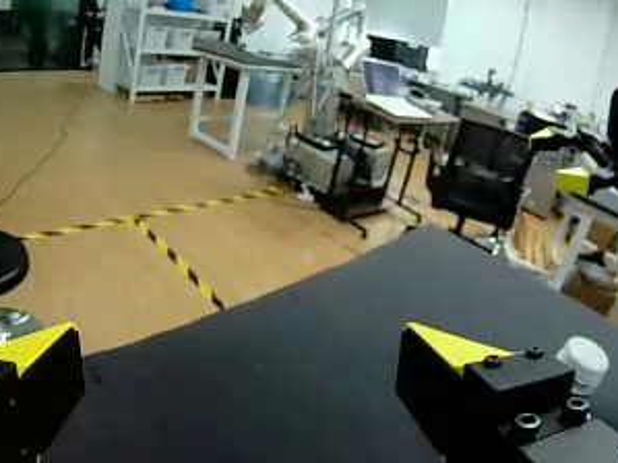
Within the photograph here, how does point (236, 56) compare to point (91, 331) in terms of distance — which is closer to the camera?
point (91, 331)

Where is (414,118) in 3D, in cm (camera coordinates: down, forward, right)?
(-50.5, 195.5, 50.1)

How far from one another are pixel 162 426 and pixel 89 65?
15.700 feet

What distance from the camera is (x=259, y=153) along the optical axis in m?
3.056

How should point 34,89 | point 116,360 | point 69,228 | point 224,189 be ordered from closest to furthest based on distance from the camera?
point 116,360, point 69,228, point 224,189, point 34,89

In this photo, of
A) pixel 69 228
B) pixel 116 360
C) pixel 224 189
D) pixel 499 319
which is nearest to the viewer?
pixel 116 360

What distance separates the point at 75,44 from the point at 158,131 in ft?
6.764

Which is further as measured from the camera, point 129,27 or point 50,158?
point 129,27

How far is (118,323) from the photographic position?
1.405 metres

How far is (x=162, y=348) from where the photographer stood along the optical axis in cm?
45.6

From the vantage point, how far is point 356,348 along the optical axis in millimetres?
541

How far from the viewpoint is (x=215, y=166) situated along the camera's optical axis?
275.4 cm

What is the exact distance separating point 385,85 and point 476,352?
7.398ft

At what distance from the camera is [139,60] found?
132.91 inches

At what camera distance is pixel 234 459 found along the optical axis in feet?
1.174

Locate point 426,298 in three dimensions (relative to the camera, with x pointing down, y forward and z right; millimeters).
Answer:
(109, 676, 188)

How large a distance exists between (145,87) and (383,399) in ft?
12.188

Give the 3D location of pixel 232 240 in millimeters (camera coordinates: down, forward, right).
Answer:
(47, 2058, -359)

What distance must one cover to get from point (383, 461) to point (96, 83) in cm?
438.4

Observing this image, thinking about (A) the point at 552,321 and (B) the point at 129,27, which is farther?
(B) the point at 129,27

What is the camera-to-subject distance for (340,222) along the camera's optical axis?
8.100 ft

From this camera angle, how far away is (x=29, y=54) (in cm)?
366.2

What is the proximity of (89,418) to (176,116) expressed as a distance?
135.16 inches
